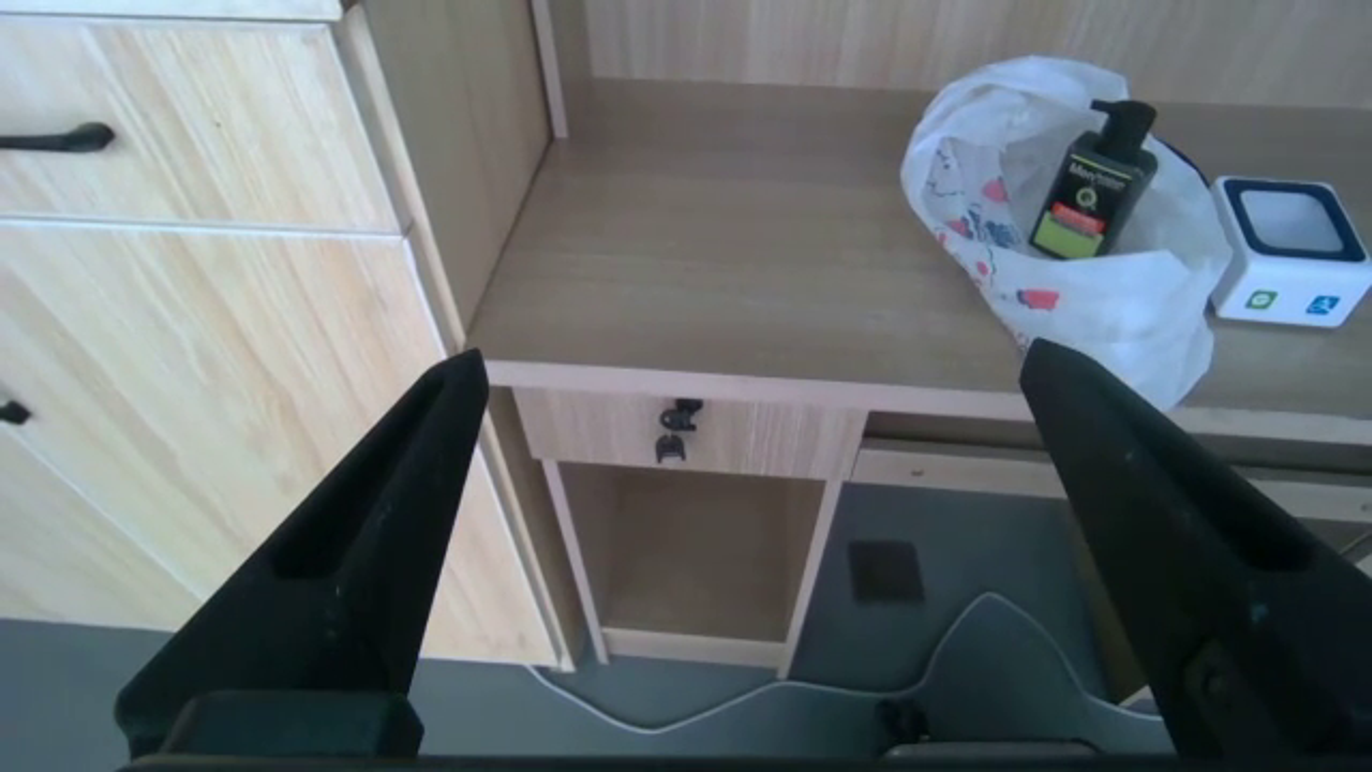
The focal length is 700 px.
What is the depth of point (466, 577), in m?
0.780
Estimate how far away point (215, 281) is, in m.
0.484
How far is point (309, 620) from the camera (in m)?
0.075
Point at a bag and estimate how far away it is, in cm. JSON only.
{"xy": [1117, 303], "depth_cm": 43.9}
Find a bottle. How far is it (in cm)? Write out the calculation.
Location: (1107, 170)
Edges: (1063, 161), (1138, 199)
Size in the image = √((1138 - 1063)² + (199 - 161)²) = 84 px
True size ≈ 6.4 cm
Distance = focal length × true size / size in the image = 700 × 6.4 / 84 = 53.3 cm
